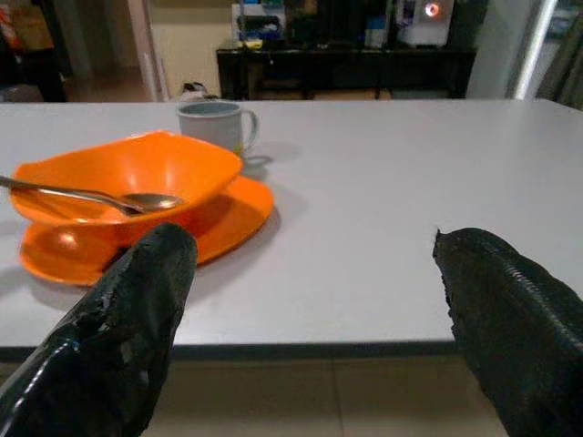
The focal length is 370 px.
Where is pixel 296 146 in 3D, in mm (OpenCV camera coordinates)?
(8, -108, 569)

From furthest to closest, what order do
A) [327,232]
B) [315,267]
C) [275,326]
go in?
[327,232], [315,267], [275,326]

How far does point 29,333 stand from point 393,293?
256 mm

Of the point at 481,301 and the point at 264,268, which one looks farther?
the point at 264,268

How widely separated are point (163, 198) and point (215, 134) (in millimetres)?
108

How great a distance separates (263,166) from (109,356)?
447 millimetres

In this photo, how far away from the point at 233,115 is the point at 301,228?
17.6cm

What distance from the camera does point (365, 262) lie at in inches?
12.30

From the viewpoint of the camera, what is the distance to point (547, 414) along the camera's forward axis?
6.2 centimetres

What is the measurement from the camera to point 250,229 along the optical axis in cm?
33.6

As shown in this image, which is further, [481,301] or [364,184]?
[364,184]

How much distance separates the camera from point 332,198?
41.4 centimetres

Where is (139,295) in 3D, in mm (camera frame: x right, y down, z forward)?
(-28, 15, 68)

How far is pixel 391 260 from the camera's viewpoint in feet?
1.033

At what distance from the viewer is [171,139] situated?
398 mm

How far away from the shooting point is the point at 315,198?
1.351 feet

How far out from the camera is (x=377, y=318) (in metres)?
0.258

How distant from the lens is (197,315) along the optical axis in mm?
261

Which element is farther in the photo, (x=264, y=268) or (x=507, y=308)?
(x=264, y=268)

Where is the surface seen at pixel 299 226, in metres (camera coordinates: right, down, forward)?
(0.008, 0.010, 0.361)

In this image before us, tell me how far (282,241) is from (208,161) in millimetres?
116

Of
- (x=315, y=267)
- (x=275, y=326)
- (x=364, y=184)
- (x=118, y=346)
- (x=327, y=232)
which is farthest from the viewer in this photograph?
(x=364, y=184)
